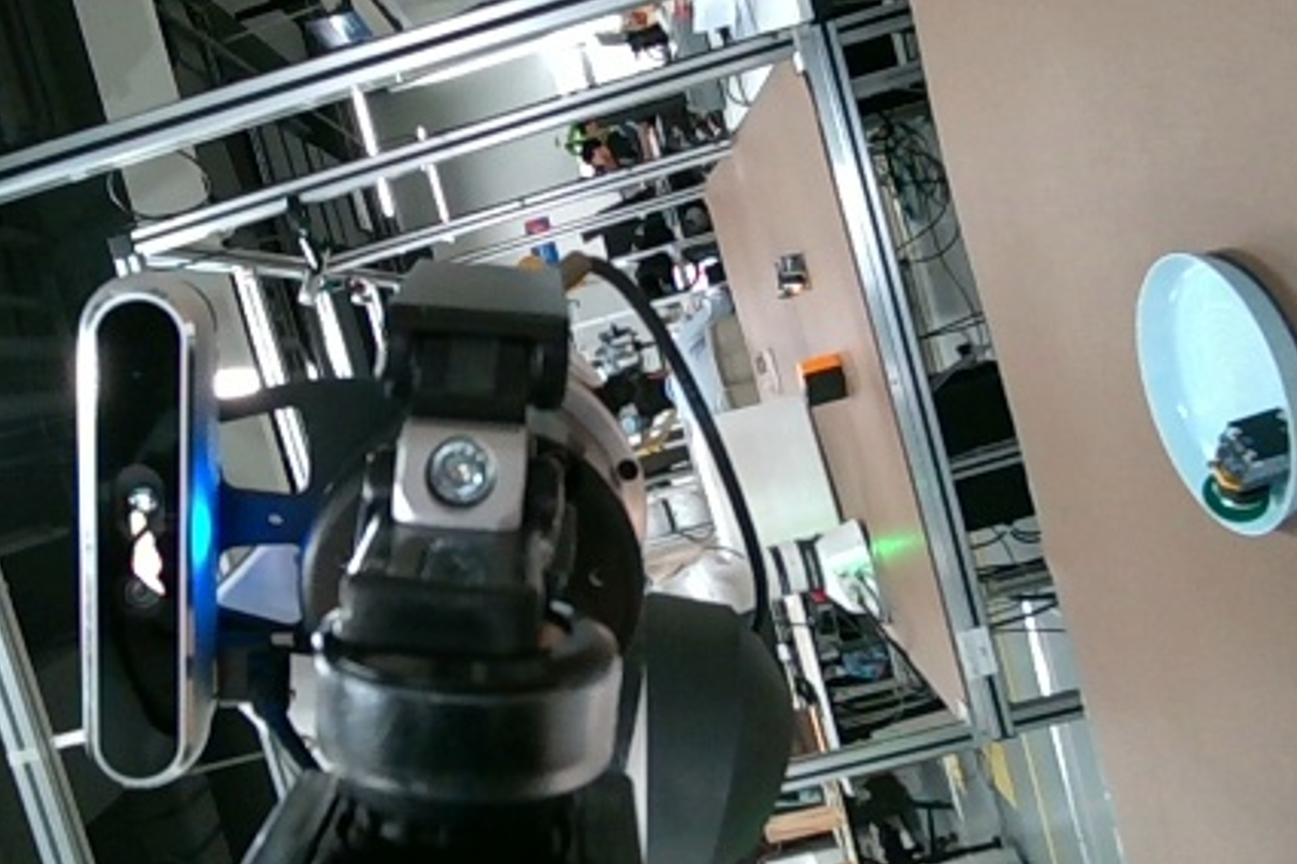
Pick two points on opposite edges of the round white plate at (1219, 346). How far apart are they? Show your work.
Actual size ≈ 17.7 cm
Opposite edges: (1174, 253), (1281, 520)
Apparent size = √((1281 − 1174)² + (520 − 253)²) = 288 px
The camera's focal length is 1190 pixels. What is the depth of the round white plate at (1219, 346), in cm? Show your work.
Distance from the camera = focal length × actual size / apparent size = 1190 × 17.7 / 288 = 73.1 cm
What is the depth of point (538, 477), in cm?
15.7
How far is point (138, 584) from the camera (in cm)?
20.8
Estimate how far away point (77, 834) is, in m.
1.370
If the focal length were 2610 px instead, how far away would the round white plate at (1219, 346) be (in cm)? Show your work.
Distance from the camera = focal length × actual size / apparent size = 2610 × 17.7 / 288 = 160.4 cm
